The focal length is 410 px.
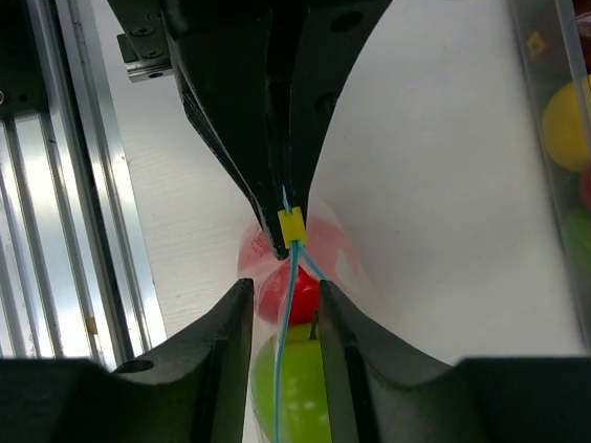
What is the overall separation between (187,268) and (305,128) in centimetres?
24.2

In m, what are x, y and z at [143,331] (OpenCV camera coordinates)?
(-0.130, 0.094, 0.343)

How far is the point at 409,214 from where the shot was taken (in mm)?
362

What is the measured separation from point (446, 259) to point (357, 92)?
16.6cm

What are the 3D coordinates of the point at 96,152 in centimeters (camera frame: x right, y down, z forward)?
(-17.0, -5.9, 34.8)

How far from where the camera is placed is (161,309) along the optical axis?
1.118 ft

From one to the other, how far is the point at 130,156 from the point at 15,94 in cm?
10.4

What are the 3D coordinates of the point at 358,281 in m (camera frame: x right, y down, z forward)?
(0.054, 0.051, 0.353)

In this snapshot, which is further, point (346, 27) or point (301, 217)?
point (301, 217)

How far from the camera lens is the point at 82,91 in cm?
35.3

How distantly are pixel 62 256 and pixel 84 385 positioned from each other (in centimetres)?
35.1

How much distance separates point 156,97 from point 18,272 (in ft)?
0.608

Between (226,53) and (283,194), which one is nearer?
(226,53)

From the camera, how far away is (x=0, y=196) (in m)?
0.335

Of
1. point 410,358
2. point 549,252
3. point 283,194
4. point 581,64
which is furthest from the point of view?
point 549,252

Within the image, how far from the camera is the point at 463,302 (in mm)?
360

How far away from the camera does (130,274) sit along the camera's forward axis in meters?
0.341

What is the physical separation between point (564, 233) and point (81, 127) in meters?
0.427

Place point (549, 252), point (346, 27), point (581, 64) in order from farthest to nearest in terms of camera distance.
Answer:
point (549, 252)
point (581, 64)
point (346, 27)

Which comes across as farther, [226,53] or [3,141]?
[3,141]

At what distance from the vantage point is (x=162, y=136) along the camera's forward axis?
35.0 centimetres

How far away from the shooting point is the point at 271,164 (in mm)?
139

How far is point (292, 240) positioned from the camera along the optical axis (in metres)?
0.152
